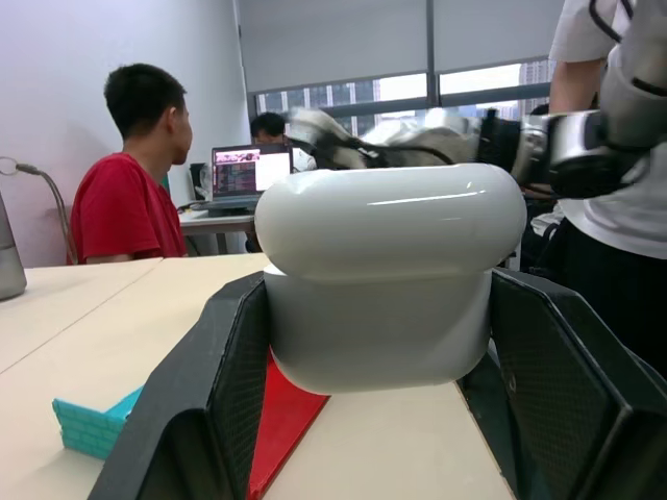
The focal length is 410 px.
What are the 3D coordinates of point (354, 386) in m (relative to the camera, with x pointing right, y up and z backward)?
(0.005, -0.031, -0.093)

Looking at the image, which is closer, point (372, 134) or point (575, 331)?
point (575, 331)

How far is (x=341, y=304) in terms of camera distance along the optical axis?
0.286 feet

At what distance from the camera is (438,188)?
7.9 cm

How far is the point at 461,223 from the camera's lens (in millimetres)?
77

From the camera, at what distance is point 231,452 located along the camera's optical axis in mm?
64

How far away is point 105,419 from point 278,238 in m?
0.25

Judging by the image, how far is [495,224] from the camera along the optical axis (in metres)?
0.08

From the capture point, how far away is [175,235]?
1142 millimetres

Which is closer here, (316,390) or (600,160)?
(316,390)

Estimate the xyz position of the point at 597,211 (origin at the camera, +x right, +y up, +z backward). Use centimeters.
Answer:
(47.5, 7.1, -72.7)

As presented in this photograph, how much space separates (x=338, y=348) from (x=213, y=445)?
3.6 centimetres

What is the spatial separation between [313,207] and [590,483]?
0.207ft

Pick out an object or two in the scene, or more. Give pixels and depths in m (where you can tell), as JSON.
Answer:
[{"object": "red shirt", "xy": [128, 203]}, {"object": "laptop", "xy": [251, 175]}, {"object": "case", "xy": [388, 273], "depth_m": 0.082}]

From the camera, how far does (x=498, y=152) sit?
14.40 inches

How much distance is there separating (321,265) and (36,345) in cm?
53.1

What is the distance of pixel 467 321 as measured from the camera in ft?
0.29

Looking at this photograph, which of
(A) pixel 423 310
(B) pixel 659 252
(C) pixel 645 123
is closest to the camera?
(A) pixel 423 310
